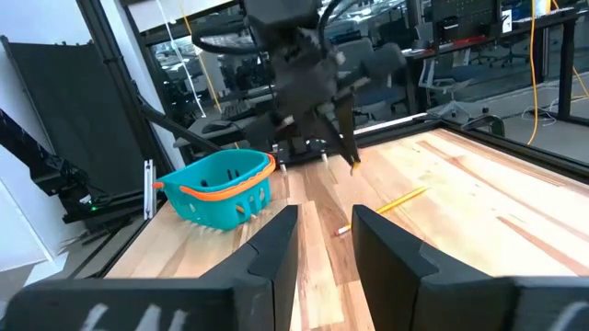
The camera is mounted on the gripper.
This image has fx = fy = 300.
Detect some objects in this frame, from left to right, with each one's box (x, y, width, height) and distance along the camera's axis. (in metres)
- teal plastic basket: [154, 150, 121, 80]; 0.464 m
- black desk: [173, 112, 83, 36]; 1.181 m
- black desk: [405, 12, 174, 108]; 3.289 m

